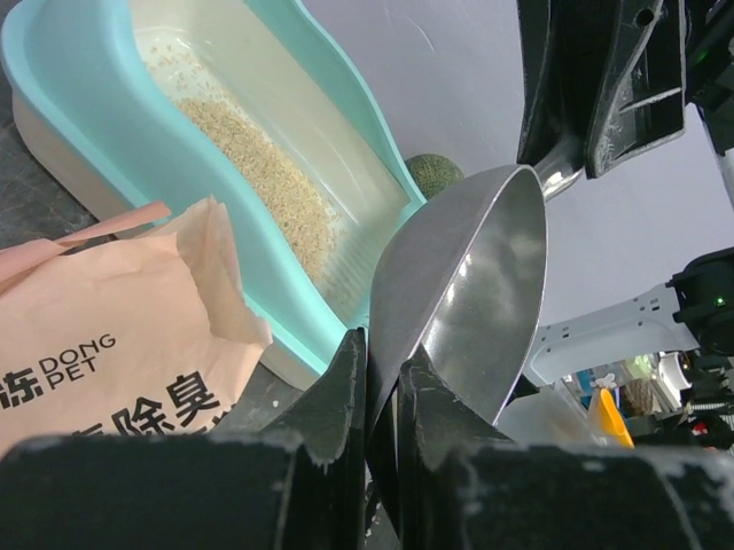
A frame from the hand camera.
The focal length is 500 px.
(1) Relative to the camera, is the spot at column 212, row 384 nearer than the spot at column 283, row 269?
A) Yes
B) No
Solution: A
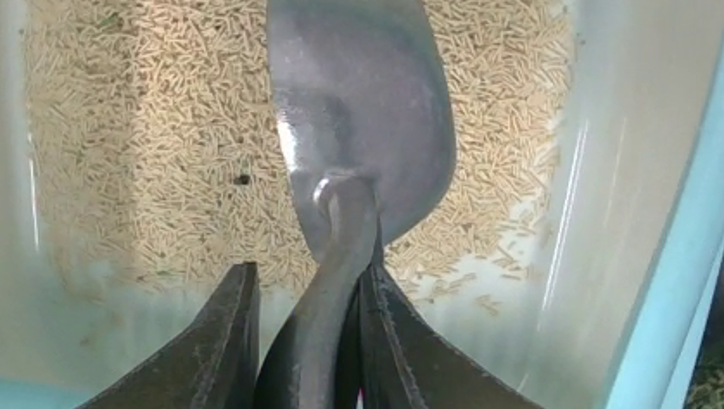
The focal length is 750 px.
(2) Relative to the camera, is the spot at column 526, row 28 nearer than the spot at column 429, row 88?
A) Yes
B) No
Solution: B
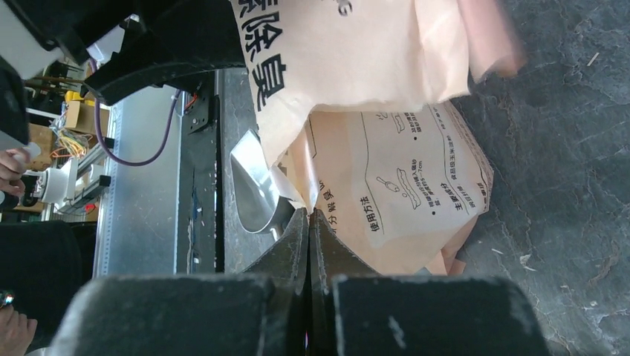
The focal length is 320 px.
(3) Relative to the camera, is the spot at column 607, row 225 nearer than the spot at column 336, row 85?
A) Yes
B) No
Solution: B
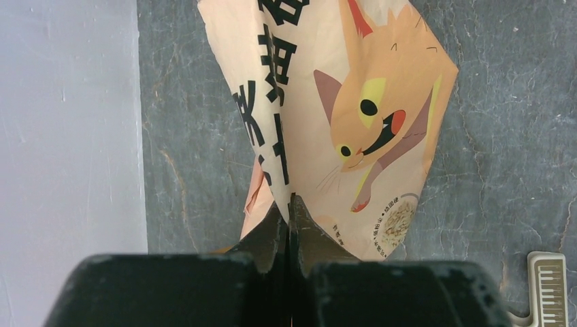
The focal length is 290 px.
(4) Relative to the camera, is the spot at column 328, row 162 nearer than the spot at column 218, row 182?
A) Yes
B) No
Solution: A
